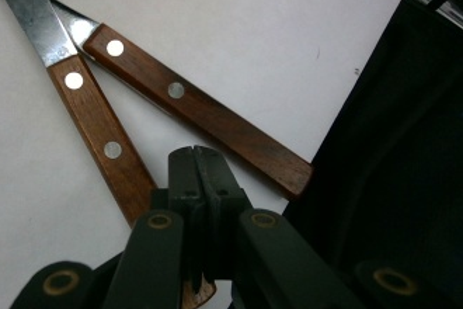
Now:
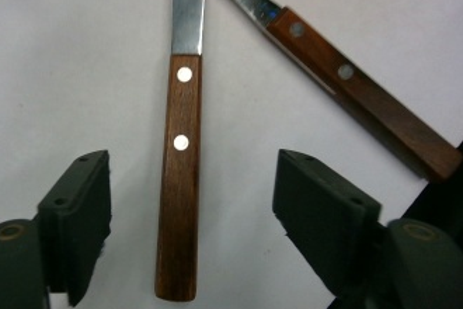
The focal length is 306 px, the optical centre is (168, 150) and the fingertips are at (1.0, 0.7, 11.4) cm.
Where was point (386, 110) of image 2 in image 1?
[226, 128]
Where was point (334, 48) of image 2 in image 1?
[161, 64]
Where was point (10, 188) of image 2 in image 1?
out of view
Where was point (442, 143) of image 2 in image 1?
[291, 158]
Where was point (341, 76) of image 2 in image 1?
[172, 95]
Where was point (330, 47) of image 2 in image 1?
[156, 63]
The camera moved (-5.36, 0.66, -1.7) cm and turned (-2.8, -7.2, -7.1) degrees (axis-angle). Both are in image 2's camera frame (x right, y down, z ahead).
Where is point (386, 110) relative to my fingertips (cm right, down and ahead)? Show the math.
In image 1: (226, 128)
Lens distortion: small
With the camera's turn undone = (226, 128) rotated by (2.8, 7.2, 7.1) degrees = (271, 122)
Shift in x = 271 - 386 = -115 px
Pixels from centre = 271 - 168 = 103 px
Depth = (focal length * move right - pixels from centre * move ahead) / shift = (306 * (-5.36) - 103 * (-1.7)) / (-115) = (-1640.16 - (-175.1)) / (-115) = -1465.06 / (-115) = 12.7 cm
Right of the camera ≈ 9.2 cm
Down from the camera ≈ -1.7 cm
Offset = (right, down, depth) - fingertips = (9.2, -1.7, 12.7) - (1.0, 0.7, 11.4) = (8.2, -2.4, 1.3) cm
Between the fingers? no
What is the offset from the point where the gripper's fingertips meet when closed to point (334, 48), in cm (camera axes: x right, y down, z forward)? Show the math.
In image 1: (161, 64)
Lens distortion: small
With the camera's turn undone = (161, 64) rotated by (2.8, 7.2, 7.1) degrees = (212, 49)
Shift in x = 212 - 334 = -122 px
Pixels from centre = 212 - 168 = 44 px
Depth = (focal length * move right - pixels from centre * move ahead) / shift = (306 * (-5.36) - 44 * (-1.7)) / (-122) = (-1640.16 - (-74.8)) / (-122) = -1565.36 / (-122) = 12.8 cm
Right of the camera = (x - centre x) * depth / focal length = (334 - 168) * 12.8 / 306 = 6.9 cm
Down from the camera = (y - centre y) * depth / focal length = (48 - 150) * 12.8 / 306 = -4.3 cm
Offset = (right, down, depth) - fingertips = (6.9, -4.3, 12.8) - (1.0, 0.7, 11.4) = (5.9, -5.0, 1.4) cm
Between the fingers? no
